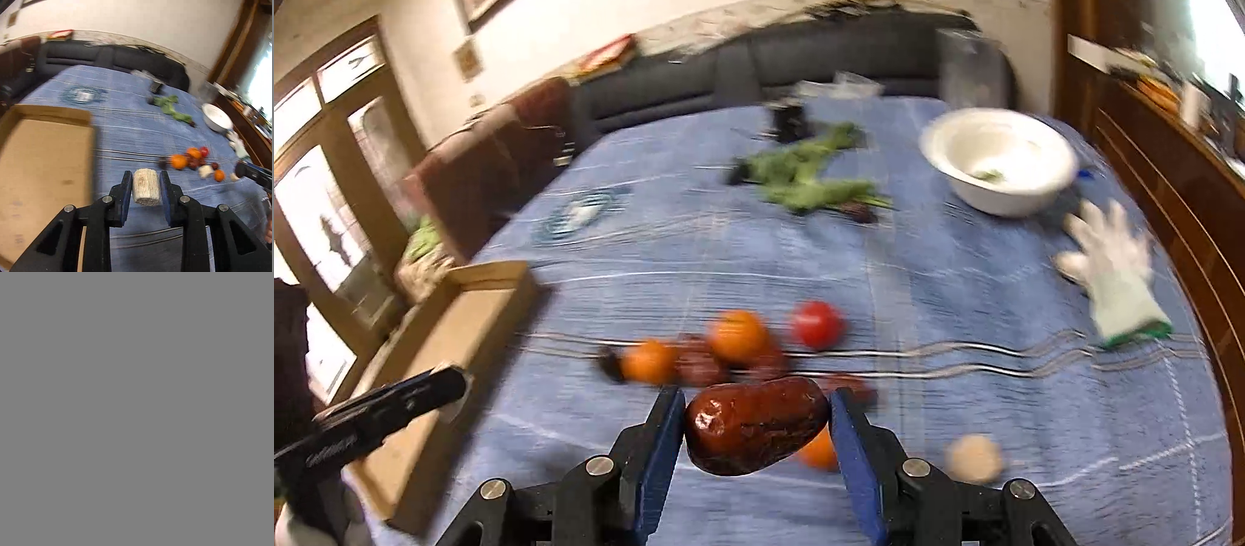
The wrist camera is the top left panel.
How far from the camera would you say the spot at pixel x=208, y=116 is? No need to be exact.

0.43 meters

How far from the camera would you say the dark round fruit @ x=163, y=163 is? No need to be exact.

0.24 meters

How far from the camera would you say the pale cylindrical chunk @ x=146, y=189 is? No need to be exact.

0.10 meters

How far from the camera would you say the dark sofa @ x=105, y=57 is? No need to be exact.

1.09 meters

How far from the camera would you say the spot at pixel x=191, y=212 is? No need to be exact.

0.06 meters

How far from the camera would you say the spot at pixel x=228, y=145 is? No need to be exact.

0.40 meters

